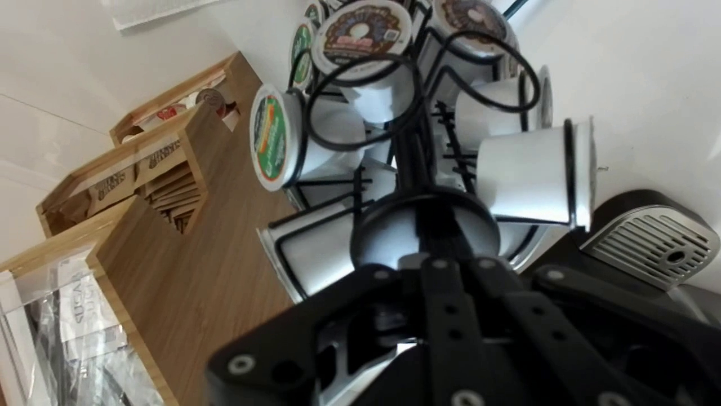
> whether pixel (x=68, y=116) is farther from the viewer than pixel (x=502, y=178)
Yes.
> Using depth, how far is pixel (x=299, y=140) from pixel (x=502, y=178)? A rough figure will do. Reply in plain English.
It's about 9 cm.
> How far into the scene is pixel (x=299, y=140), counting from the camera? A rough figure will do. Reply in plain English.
19 cm, roughly.
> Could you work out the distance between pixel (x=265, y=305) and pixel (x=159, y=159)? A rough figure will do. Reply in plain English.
The distance is about 15 cm.
